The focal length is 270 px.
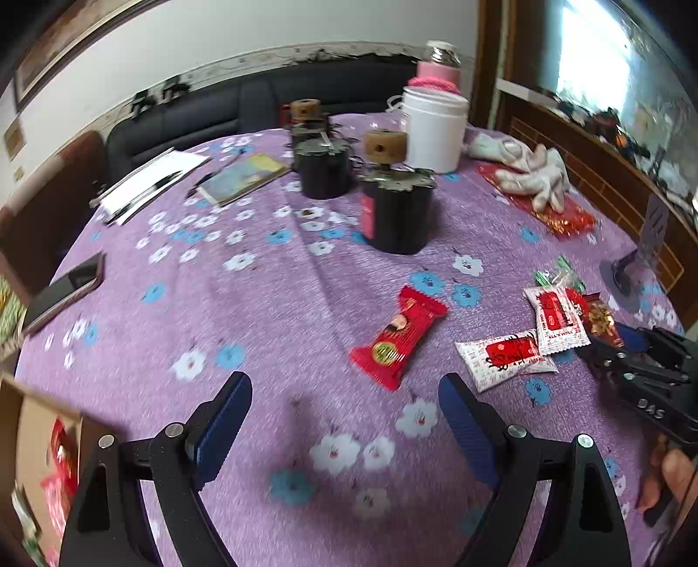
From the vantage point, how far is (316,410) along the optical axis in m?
0.14

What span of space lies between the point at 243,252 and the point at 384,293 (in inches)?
5.05

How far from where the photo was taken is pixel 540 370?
0.459 feet

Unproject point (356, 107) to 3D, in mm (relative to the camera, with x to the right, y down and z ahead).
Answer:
(55, -942, 1057)

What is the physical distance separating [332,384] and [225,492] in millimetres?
93

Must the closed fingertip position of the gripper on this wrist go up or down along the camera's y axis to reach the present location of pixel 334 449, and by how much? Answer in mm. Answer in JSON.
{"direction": "down", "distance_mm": 46}

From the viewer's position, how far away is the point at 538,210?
240 millimetres

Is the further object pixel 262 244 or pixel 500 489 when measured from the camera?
pixel 262 244

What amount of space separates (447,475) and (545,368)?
0.10 m

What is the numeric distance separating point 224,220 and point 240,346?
0.16m

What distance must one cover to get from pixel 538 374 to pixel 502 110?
1397mm

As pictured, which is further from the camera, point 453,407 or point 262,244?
point 262,244

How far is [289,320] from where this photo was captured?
17.9 cm

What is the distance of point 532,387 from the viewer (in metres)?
0.14

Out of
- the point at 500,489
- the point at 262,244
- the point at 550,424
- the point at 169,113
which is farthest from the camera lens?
the point at 169,113

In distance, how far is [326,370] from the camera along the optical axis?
158 millimetres

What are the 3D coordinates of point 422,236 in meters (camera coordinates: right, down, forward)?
(0.064, -0.052, 0.209)

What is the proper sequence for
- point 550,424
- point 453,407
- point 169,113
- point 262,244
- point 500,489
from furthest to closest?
point 169,113 > point 262,244 > point 550,424 > point 453,407 > point 500,489

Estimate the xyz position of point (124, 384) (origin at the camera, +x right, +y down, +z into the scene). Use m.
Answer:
(-0.167, 0.063, 0.145)

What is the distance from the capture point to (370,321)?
177 mm

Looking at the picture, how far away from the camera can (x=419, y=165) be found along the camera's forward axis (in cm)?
30.4

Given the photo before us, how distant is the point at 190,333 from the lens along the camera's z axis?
0.17m

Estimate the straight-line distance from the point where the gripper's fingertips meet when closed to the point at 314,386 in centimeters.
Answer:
3.2

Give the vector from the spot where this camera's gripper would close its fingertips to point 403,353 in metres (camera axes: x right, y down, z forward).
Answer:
(0.033, -0.005, 0.016)

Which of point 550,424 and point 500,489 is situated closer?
point 500,489

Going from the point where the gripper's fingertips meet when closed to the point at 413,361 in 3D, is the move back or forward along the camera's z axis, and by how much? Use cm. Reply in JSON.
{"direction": "forward", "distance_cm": 2.9}

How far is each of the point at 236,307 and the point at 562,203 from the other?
15.81 inches
